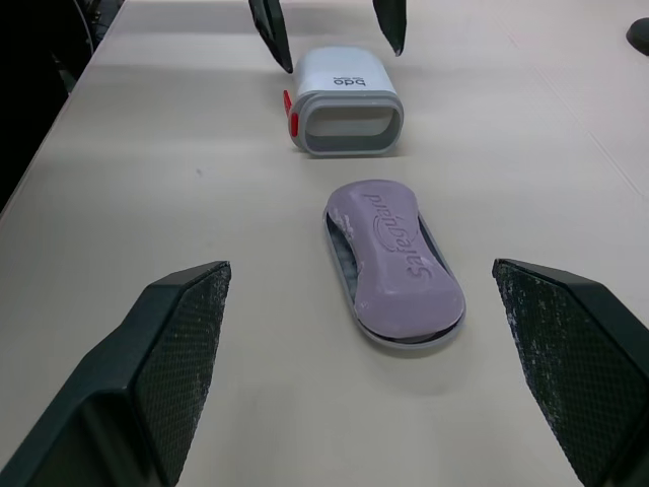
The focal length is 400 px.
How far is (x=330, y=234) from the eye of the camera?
0.209 metres

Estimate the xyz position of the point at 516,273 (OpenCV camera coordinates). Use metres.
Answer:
(0.044, 0.007, 0.092)

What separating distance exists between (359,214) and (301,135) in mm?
84

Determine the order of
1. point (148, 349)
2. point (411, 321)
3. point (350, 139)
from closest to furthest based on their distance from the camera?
point (148, 349) < point (411, 321) < point (350, 139)

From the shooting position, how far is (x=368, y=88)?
0.237m

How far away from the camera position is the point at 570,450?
7.3 centimetres

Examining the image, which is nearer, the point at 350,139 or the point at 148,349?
the point at 148,349

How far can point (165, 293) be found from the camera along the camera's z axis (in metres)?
0.072

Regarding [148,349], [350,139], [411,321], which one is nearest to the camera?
[148,349]

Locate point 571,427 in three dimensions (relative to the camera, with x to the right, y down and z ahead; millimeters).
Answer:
(45, 34, 72)

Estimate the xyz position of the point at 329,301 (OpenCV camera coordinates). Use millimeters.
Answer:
(1, 28, 196)

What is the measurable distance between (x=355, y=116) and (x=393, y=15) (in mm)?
71

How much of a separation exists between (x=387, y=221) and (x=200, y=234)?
0.338ft

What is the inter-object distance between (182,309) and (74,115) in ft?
0.934

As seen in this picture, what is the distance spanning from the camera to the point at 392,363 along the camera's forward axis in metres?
0.173

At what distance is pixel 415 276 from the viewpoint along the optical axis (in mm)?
173

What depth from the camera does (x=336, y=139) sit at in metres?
0.263

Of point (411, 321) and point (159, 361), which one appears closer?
point (159, 361)

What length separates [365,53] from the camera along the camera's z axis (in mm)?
271

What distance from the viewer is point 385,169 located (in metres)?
0.261

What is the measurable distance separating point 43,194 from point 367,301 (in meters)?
0.199

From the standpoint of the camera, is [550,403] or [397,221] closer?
[550,403]

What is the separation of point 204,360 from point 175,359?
1.5 cm
